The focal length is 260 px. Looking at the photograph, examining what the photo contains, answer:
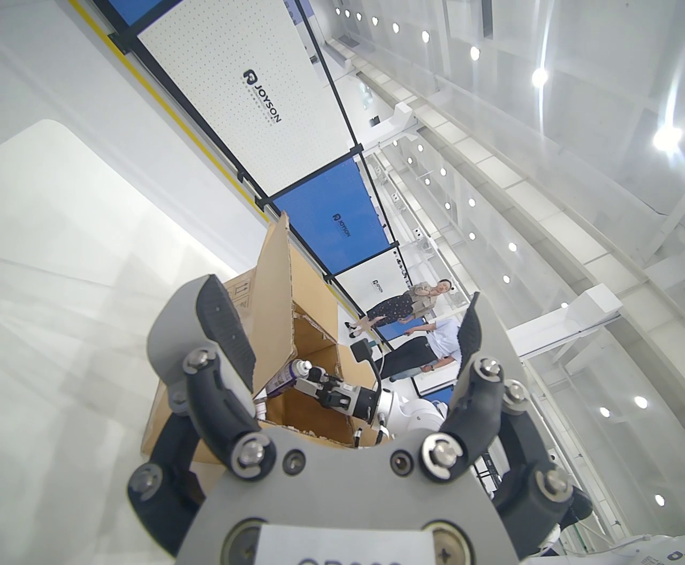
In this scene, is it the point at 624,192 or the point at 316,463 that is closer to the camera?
the point at 316,463

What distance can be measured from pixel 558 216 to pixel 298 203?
16.090 feet

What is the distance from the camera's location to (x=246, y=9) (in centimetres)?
150.2

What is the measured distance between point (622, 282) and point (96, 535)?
6.163 meters

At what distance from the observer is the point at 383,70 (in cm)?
717.7

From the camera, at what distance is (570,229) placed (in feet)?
14.775

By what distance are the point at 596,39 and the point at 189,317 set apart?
5131 millimetres

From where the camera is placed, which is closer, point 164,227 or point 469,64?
point 164,227

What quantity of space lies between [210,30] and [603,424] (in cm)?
870.1

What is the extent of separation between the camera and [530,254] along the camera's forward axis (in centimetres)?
536.4

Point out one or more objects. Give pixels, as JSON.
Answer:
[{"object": "box", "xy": [279, 299]}, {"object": "can", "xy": [283, 378]}]

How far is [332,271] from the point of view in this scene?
359.3 centimetres

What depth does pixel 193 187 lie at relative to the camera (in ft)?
5.479

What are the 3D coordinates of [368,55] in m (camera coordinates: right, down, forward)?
(0.614, -6.771, 7.291)

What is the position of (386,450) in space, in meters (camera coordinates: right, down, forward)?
(0.009, 0.042, 0.062)

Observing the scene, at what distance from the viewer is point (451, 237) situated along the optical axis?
727.9 cm

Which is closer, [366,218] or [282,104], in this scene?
[282,104]

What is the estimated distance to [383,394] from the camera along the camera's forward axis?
1.519ft
